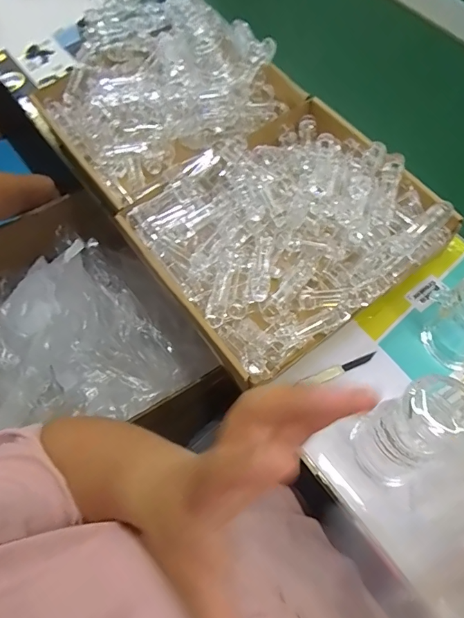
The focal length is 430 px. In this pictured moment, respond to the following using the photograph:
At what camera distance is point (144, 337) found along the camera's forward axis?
0.696m

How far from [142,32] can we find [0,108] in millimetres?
622

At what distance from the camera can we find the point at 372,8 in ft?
4.220

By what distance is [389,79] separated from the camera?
141.8 centimetres

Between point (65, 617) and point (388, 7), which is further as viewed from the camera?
point (388, 7)

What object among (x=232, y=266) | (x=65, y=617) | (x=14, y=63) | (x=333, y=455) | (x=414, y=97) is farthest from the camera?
(x=414, y=97)

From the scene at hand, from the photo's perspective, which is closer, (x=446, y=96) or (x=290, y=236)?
(x=290, y=236)

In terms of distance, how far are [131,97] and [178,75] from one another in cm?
6.9

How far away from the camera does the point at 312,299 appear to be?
1.641ft

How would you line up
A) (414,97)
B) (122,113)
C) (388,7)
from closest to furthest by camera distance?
(122,113)
(388,7)
(414,97)

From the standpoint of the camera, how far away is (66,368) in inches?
27.66

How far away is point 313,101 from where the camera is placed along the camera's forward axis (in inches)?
23.78

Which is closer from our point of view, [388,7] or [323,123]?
[323,123]

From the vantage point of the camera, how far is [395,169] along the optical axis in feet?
1.696

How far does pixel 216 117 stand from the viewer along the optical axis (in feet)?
1.999

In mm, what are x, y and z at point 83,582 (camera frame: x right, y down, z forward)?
(-85, 160, 249)

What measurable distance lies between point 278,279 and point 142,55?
43.0 cm

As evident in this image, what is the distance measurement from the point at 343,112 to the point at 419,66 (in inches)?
12.38

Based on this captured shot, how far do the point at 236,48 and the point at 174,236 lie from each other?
1.043 ft

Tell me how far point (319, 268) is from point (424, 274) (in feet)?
0.426

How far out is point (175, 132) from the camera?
0.606 m

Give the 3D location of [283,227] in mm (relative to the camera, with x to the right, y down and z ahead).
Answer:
(66, -98, 536)

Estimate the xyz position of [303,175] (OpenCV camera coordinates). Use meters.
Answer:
(0.092, -0.165, 0.549)
